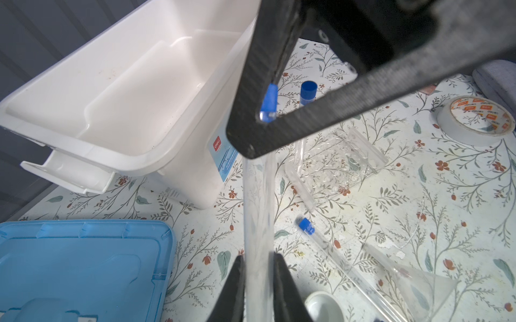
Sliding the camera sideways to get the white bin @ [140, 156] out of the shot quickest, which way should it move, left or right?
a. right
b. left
a.
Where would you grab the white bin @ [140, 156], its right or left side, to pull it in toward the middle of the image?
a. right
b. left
a.
